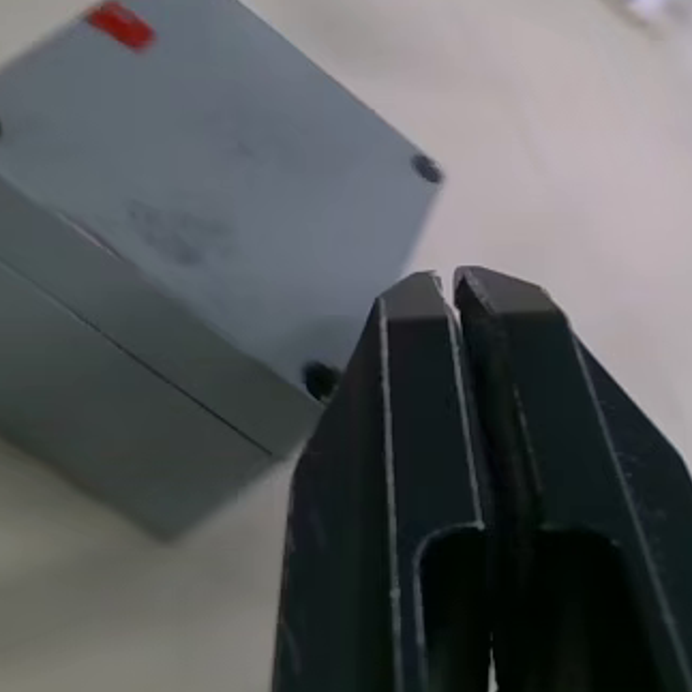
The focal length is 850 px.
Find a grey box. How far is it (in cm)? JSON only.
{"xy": [153, 221], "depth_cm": 11.5}
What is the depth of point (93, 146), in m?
0.116
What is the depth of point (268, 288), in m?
0.119
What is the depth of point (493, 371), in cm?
7.7
